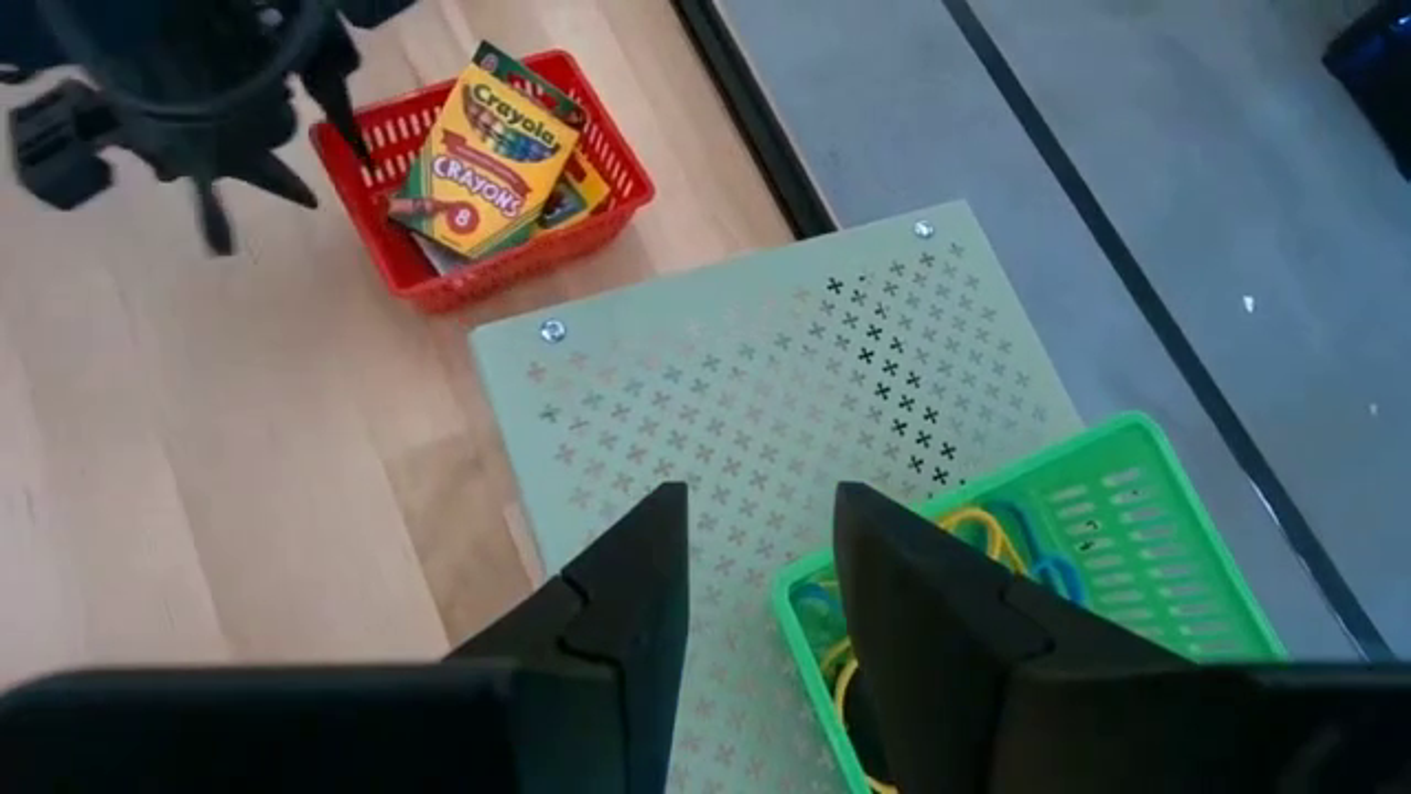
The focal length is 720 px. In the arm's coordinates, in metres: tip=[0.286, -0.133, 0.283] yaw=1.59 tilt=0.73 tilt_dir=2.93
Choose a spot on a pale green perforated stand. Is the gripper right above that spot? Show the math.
Pale green perforated stand: pixel (728, 398)
Where the gripper would land: (610, 612)
Offset right in the picture ≈ 0.027 m
Offset up in the picture ≈ 0.069 m
Picture right, in the arm's axes = (cos(yaw), sin(yaw)) = (cos(1.59), sin(1.59)) = (-0.019, 1.000)
Picture up, in the arm's axes = (-sin(yaw), cos(yaw)) = (-1.000, -0.019)
Move = offset right * picture right + offset up * picture up = 0.027 * (-0.019, 1.000) + 0.069 * (-1.000, -0.019) = (-0.070, 0.026) m
Goal = tip + move = (0.286, -0.133) + (-0.070, 0.026) = (0.216, -0.107) m
Distance to move = sqrt((-0.070)^2 + 0.026^2) = 0.075 m
Lined up (within 0.02 m)? 0.075 >= 0.02, so no
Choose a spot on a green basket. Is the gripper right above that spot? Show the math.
Green basket: pixel (1136, 497)
Where the gripper would land: (610, 612)
Offset right in the picture ≈ 0.174 m
Offset up in the picture ≈ 0.034 m
Picture right, in the arm's axes = (cos(yaw), sin(yaw)) = (cos(1.59), sin(1.59)) = (-0.019, 1.000)
Picture up, in the arm's axes = (-sin(yaw), cos(yaw)) = (-1.000, -0.019)
Move = offset right * picture right + offset up * picture up = 0.174 * (-0.019, 1.000) + 0.034 * (-1.000, -0.019) = (-0.037, 0.173) m
Goal = tip + move = (0.286, -0.133) + (-0.037, 0.173) = (0.249, 0.040) m
Distance to move = sqrt((-0.037)^2 + 0.173^2) = 0.177 m
Lined up (within 0.02 m)? 0.177 >= 0.02, so no
